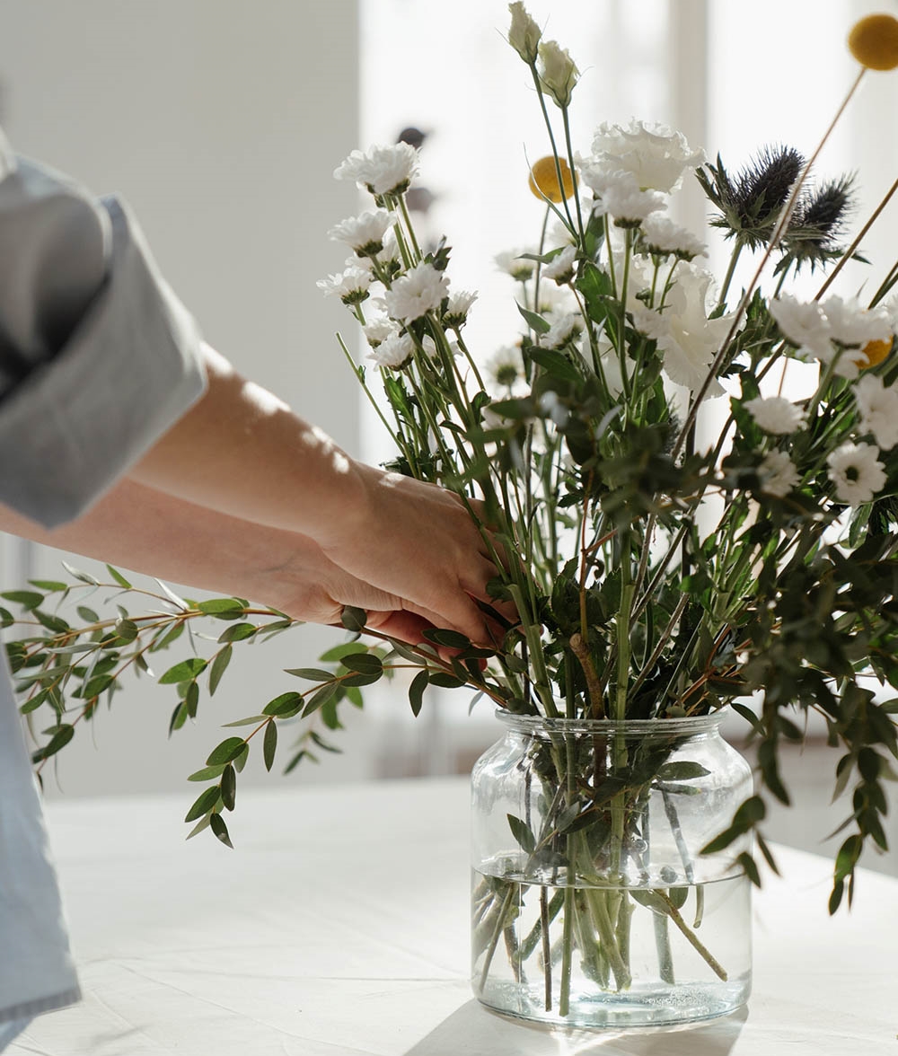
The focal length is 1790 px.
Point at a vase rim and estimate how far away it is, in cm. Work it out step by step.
Position in the image: (611, 725)
Edges: (496, 716), (719, 725)
Size in pixels = sqrt((719 - 496)^2 + (725 - 716)^2) = 223 px
Physical size ≈ 13.3 cm
Distance from the camera = focal length * physical size / size in pixels = 1790 * 13.3 / 223 = 106.8 cm
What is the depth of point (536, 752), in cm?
109.6
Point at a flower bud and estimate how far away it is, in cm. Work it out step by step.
Position in the image: (558, 72)
Edges: (550, 40), (566, 106)
Size in pixels = sqrt((566 - 550)^2 + (106 - 40)^2) = 68 px
Physical size ≈ 4.0 cm
Distance from the camera = focal length * physical size / size in pixels = 1790 * 4.0 / 68 = 105.3 cm
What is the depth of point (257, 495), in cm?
94.6
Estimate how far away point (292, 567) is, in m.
1.20
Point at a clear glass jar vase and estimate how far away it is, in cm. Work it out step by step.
Position in the image: (609, 872)
Edges: (596, 722), (623, 1026)
Size in pixels = sqrt((623 - 596)^2 + (1026 - 722)^2) = 305 px
Physical size ≈ 18.5 cm
Distance from the camera = focal length * physical size / size in pixels = 1790 * 18.5 / 305 = 108.6 cm
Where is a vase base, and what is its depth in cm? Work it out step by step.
Position in the image: (622, 1004)
Edges: (480, 1002), (745, 1002)
Size in pixels = 745 - 480 = 265 px
Physical size ≈ 16.2 cm
Distance from the camera = focal length * physical size / size in pixels = 1790 * 16.2 / 265 = 109.4 cm
